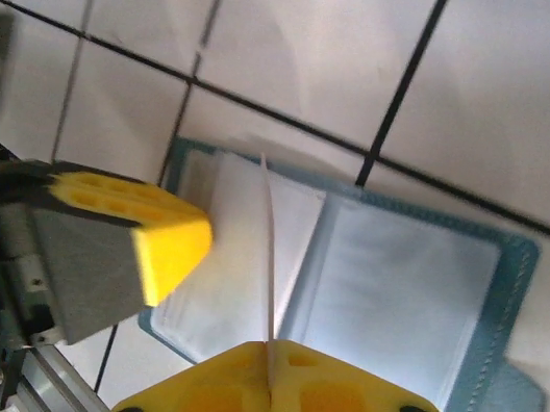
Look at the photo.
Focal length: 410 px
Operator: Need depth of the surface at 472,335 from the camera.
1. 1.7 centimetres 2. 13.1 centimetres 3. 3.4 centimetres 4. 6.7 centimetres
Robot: 2
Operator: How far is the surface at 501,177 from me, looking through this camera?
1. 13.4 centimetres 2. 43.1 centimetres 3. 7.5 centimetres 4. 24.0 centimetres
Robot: 1
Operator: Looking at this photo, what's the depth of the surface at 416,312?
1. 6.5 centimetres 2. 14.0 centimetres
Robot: 2
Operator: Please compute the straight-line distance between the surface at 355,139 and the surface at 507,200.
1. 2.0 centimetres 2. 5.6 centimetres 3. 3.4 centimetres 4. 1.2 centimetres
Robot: 2
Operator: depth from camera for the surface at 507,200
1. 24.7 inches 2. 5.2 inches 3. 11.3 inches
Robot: 2
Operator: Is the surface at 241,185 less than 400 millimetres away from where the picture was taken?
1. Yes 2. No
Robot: 1
